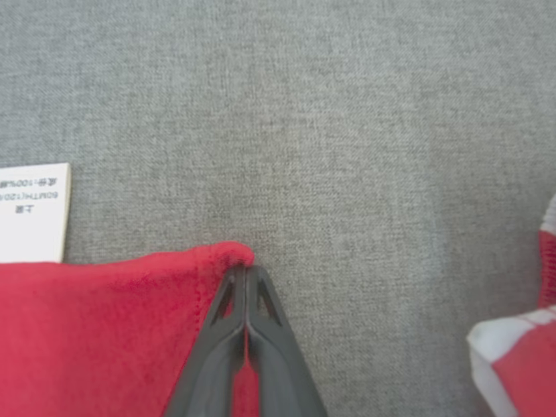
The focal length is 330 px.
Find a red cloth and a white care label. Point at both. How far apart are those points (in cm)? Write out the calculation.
Red cloth: at (6, 364), depth ≈ 9.7 cm
White care label: at (21, 226), depth ≈ 9.8 cm
Gap in the image plane ≈ 4.2 cm
Depth gap = 9.8 − 9.7 = 0.1 cm
Total distance = √(gap in the image plane² + depth gap²) = √(4.2² + 0.1²) = 4.2 cm
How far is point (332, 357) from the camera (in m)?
0.098
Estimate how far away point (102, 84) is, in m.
0.107
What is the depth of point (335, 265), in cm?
10.2
